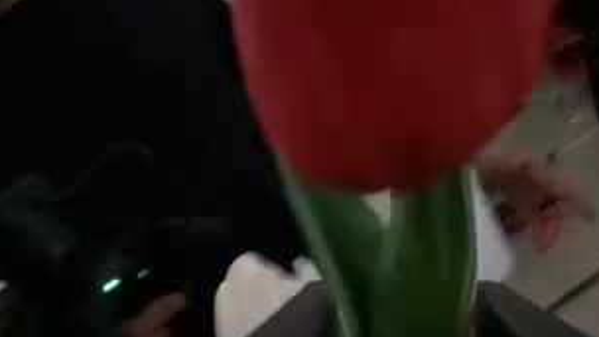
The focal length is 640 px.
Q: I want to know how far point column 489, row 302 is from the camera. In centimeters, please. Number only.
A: 9.1
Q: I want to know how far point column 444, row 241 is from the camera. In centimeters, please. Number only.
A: 8.6
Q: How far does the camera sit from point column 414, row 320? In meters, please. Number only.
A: 0.088
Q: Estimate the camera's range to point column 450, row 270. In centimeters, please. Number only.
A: 8.8
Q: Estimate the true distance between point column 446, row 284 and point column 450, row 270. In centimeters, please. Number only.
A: 0.2
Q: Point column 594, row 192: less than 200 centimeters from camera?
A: nope
